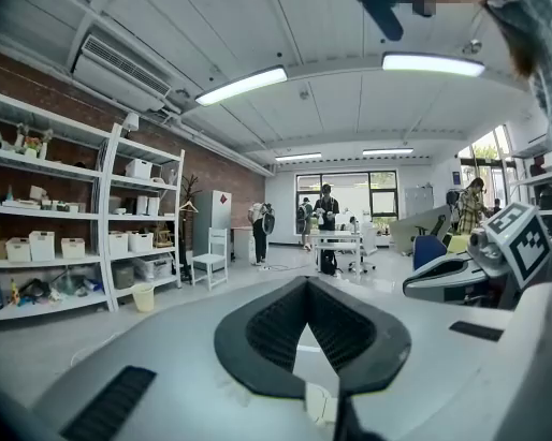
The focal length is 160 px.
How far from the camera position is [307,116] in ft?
8.152

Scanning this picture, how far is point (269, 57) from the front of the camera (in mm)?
1323

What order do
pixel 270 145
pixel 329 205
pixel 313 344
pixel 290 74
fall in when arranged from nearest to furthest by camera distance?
1. pixel 313 344
2. pixel 290 74
3. pixel 329 205
4. pixel 270 145

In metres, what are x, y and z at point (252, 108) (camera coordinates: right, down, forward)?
(-0.449, -1.859, 2.371)

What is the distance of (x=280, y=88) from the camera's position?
6.041 feet

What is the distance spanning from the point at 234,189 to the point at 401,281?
4140mm

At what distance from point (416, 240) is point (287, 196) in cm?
434.5

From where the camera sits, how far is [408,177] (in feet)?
12.649

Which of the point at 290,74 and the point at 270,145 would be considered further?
the point at 270,145

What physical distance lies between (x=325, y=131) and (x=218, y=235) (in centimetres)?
288.5

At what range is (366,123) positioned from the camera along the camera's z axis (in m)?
2.442

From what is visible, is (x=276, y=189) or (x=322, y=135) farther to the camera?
(x=276, y=189)

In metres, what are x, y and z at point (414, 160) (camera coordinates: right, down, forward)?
(4.249, -1.797, 3.695)

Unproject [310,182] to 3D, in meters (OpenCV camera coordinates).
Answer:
(1.156, -1.256, 5.220)

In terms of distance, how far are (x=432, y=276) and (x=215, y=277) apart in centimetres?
297.7

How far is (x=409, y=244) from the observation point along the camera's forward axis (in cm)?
330.6

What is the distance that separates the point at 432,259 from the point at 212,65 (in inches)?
136.89

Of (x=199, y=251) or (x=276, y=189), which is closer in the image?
(x=199, y=251)

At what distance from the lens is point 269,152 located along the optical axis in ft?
14.162

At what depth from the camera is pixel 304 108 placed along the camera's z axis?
2281 mm

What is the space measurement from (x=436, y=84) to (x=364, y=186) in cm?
369.4

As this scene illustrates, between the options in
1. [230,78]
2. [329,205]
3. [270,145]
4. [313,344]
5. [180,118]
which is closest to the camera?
[313,344]

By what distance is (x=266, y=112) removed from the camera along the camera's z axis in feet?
8.049
